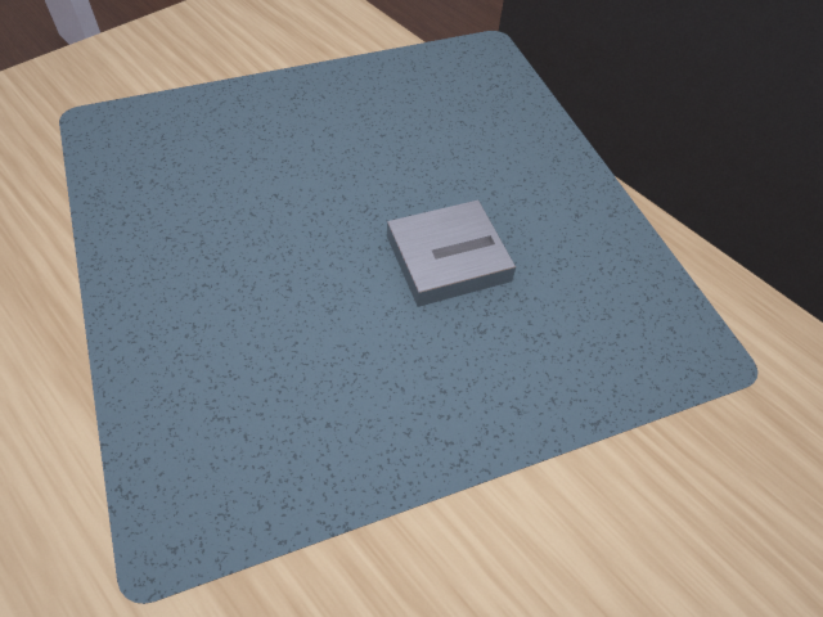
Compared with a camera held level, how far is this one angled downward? 55 deg.
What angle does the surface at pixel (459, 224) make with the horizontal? 0 deg.
